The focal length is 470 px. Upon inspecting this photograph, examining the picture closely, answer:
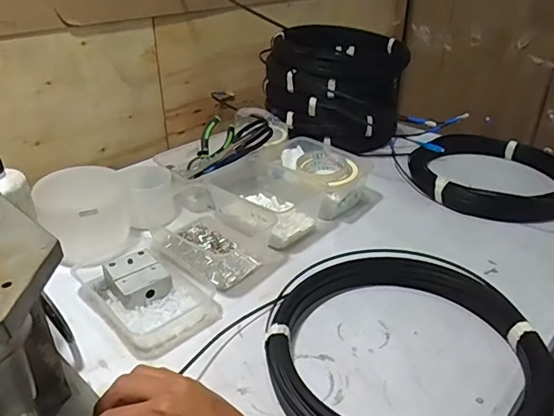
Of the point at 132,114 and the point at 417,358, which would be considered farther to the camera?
the point at 132,114

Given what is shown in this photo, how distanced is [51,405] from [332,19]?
54.46 inches

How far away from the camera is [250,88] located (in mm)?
1256

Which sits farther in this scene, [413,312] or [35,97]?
[35,97]

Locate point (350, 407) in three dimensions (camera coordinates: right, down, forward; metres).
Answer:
(0.073, 0.197, 0.462)

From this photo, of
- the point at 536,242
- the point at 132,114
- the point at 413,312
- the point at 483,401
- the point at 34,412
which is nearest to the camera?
the point at 34,412

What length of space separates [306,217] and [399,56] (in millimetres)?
491

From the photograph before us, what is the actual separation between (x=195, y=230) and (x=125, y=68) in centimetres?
45.6

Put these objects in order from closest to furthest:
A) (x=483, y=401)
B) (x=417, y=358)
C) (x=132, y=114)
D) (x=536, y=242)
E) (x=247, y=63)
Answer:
(x=483, y=401), (x=417, y=358), (x=536, y=242), (x=132, y=114), (x=247, y=63)

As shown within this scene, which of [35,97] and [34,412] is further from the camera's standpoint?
[35,97]

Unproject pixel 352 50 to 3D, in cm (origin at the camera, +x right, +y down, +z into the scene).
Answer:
(17.0, -35.3, 104.7)

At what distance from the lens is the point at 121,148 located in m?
1.033

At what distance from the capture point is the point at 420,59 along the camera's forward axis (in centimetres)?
161.4

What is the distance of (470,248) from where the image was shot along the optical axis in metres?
0.663

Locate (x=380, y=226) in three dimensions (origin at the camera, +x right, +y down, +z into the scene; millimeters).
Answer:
(162, 29, 729)

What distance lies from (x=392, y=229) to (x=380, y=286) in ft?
0.457

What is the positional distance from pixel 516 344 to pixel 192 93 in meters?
0.878

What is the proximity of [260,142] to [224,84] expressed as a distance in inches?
21.51

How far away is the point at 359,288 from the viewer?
598 millimetres

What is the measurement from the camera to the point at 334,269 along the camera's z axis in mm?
602

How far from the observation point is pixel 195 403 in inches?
13.82

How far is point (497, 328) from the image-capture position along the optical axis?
1.762 ft

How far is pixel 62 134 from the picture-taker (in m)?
0.921
